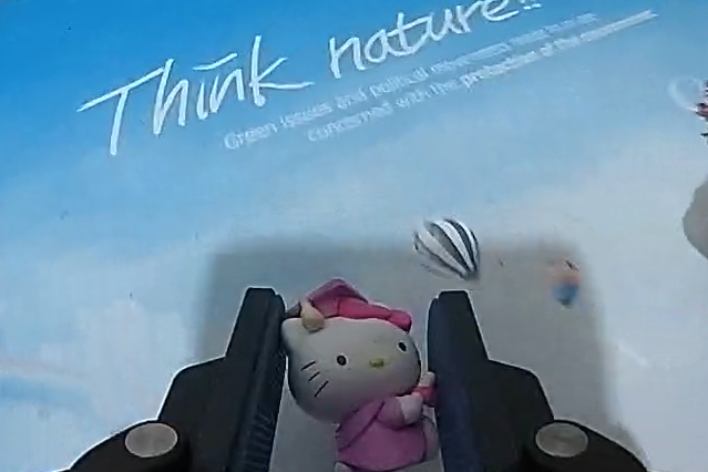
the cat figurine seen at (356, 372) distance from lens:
108 millimeters.
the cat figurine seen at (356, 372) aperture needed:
22 millimeters.
